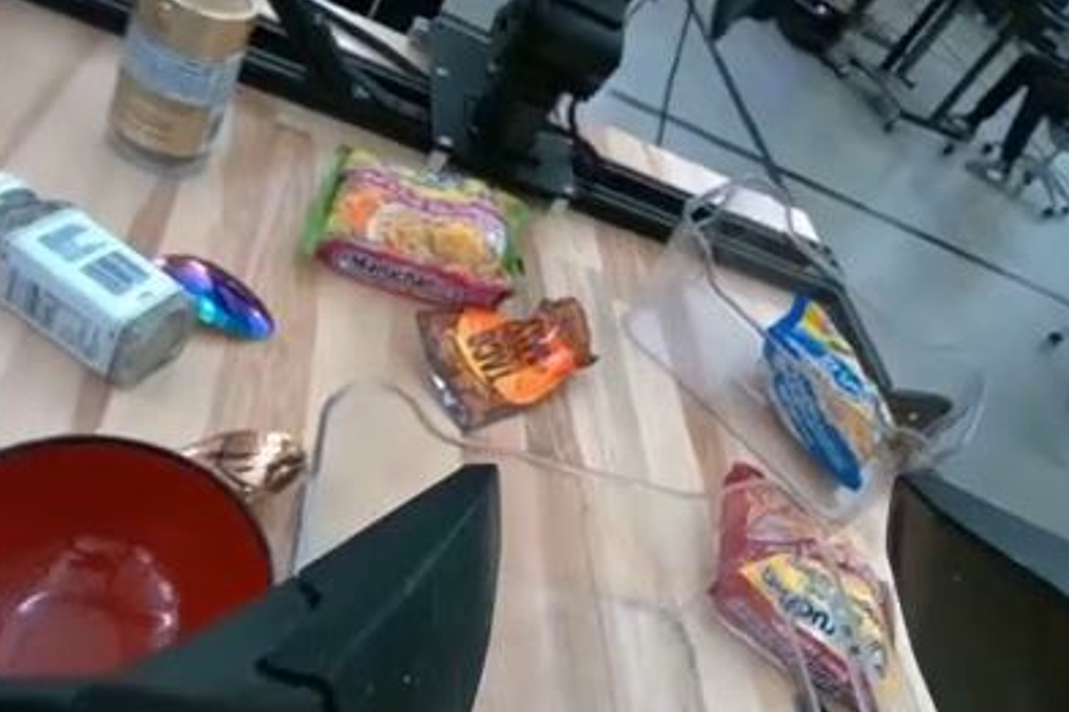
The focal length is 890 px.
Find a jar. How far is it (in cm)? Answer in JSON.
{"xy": [55, 268], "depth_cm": 39.2}
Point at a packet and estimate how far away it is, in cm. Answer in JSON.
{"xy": [503, 361], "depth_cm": 55.5}
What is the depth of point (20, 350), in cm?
40.3
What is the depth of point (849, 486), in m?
0.67
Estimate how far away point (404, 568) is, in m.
0.08
